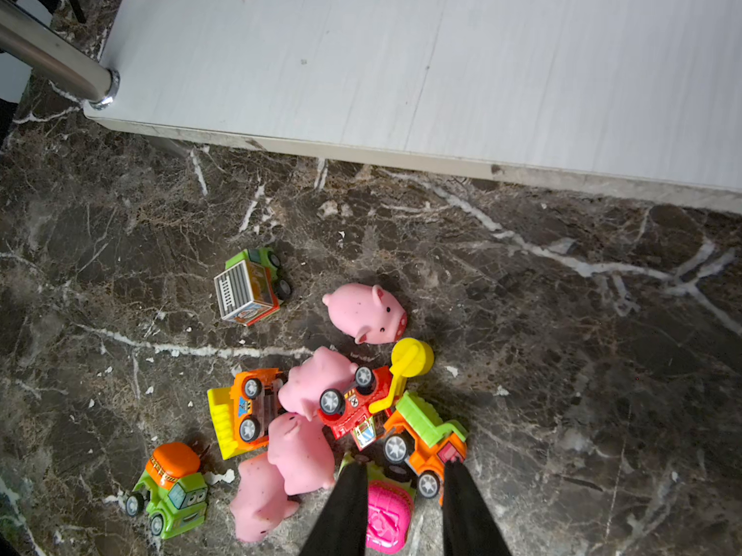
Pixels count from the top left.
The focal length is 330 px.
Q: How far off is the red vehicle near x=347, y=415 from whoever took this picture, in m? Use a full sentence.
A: The camera is separated from the red vehicle near x=347, y=415 by 0.181 m.
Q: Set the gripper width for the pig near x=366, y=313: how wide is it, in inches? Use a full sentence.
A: From the image, the width of the pig near x=366, y=313 is estimated at 1.2 in.
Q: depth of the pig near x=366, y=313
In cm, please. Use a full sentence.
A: In camera coordinates, the pig near x=366, y=313 has a depth of 18.9 cm.
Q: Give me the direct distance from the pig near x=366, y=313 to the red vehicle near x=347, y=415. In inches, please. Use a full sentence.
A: The Euclidean distance from the pig near x=366, y=313 to the red vehicle near x=347, y=415 measures 2.1 in.
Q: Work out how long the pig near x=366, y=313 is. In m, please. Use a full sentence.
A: The span of the pig near x=366, y=313 along its longest direction is 0.047 m.
